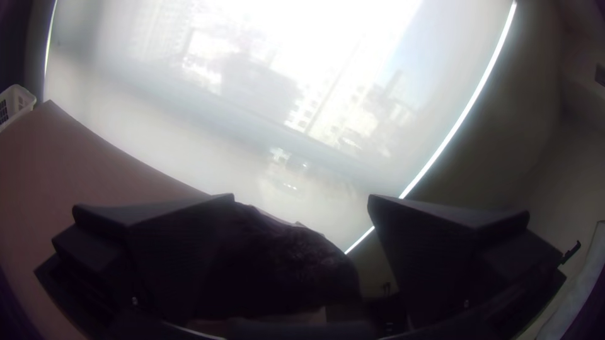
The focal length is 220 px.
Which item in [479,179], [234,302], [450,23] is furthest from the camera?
[479,179]

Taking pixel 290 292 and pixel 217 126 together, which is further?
pixel 217 126

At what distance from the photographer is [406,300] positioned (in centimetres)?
6.3

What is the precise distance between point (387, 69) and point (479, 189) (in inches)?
31.06

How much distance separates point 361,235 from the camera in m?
0.901

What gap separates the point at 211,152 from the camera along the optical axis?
67.7 cm

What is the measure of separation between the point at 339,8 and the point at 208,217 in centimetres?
59.0

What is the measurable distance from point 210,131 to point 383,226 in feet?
2.137

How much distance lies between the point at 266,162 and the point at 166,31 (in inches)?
21.35

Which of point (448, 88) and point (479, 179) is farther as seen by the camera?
point (479, 179)

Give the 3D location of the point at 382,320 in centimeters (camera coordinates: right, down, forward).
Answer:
(59.1, 131.7, 113.7)

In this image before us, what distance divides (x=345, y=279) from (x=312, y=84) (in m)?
0.491

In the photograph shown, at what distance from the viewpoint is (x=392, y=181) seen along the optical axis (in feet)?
2.503

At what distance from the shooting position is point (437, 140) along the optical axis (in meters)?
0.687

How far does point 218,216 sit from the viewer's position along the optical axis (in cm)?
8.7

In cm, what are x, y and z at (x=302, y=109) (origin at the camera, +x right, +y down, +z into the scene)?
(-0.3, -10.3, 62.6)

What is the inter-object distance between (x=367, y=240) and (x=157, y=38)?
1.137 m

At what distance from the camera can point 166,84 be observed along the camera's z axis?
56.4 centimetres

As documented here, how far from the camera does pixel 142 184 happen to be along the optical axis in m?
0.467

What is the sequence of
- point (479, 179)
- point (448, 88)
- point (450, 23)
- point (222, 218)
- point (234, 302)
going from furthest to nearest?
1. point (479, 179)
2. point (448, 88)
3. point (450, 23)
4. point (234, 302)
5. point (222, 218)

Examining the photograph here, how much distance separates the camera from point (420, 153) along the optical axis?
709 mm

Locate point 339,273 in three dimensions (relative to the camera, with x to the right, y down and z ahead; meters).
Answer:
(0.066, 0.235, 0.340)
